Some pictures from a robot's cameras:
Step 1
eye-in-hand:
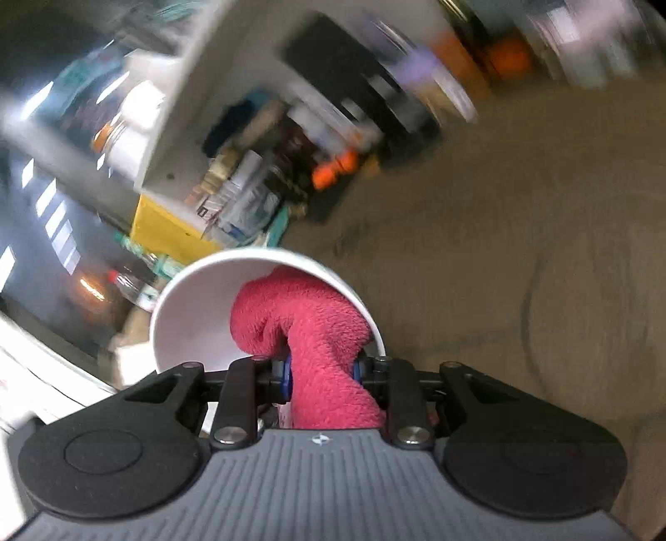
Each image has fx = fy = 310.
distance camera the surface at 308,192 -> Estimated at 40.5 centimeters.
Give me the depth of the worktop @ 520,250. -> The worktop @ 520,250 sits about 14.2 centimeters away.
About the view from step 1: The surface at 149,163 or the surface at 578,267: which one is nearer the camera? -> the surface at 578,267
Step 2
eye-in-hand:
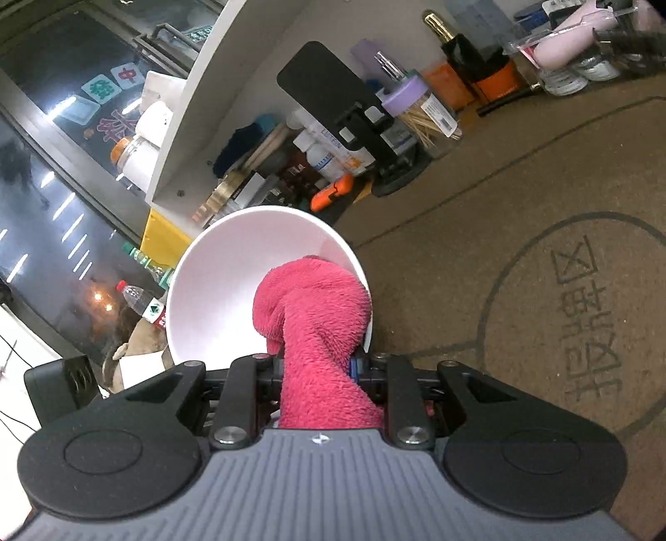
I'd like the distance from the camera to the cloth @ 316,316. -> Somewhere near 11.5 centimeters.
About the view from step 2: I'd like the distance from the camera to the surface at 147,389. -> Close to 6.9 centimeters.
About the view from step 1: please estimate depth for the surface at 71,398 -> It's roughly 63.5 centimeters from the lens.
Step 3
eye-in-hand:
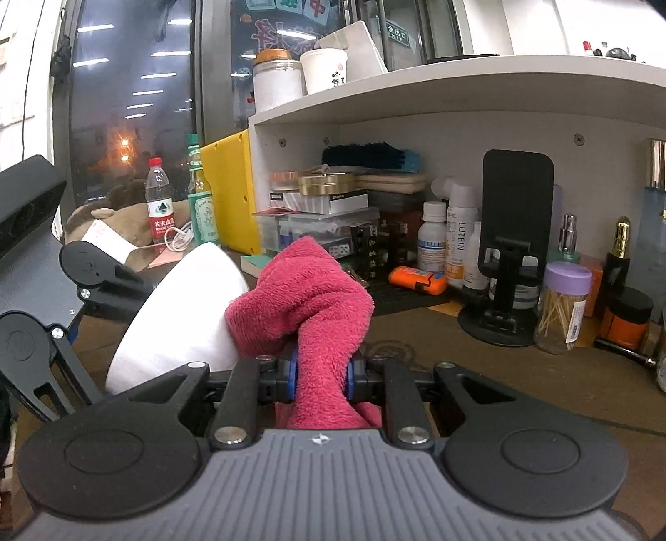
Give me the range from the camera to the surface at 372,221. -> Somewhere near 41.0 centimeters.
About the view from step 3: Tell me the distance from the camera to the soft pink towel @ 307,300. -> Depth: 13.1 centimeters.
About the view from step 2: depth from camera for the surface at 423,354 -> About 14.8 centimeters from the camera.
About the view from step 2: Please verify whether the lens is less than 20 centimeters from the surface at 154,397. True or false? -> true
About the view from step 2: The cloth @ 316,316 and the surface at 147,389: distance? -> About 6.6 centimeters, straight-line.
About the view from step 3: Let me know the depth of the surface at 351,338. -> Looks like 11.4 centimeters.
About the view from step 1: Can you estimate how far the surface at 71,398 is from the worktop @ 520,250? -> Around 104.2 centimeters.
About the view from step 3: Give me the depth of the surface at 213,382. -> About 8.7 centimeters.
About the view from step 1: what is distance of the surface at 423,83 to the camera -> Maybe 21.4 centimeters.
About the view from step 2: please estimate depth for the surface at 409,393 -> Around 7.2 centimeters.
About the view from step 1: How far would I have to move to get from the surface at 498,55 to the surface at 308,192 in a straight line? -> Roughly 28.9 centimeters.
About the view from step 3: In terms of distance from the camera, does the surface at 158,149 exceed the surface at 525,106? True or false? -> true
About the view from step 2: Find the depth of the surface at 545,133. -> I'd estimate 15.6 centimeters.
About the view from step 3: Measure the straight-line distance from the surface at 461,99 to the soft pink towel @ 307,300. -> Around 29.7 centimeters.
